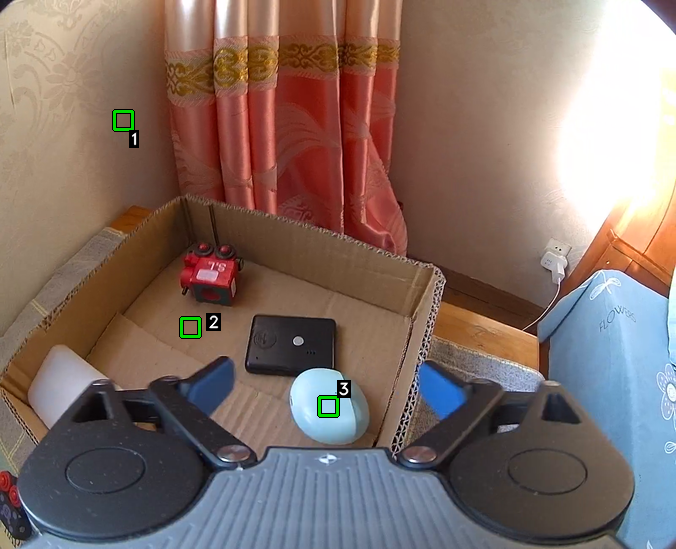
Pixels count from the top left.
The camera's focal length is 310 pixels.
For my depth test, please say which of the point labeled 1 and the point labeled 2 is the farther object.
the point labeled 1

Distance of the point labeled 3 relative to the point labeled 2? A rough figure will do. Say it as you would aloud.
fourteen centimetres

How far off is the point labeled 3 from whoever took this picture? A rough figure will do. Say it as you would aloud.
nineteen centimetres

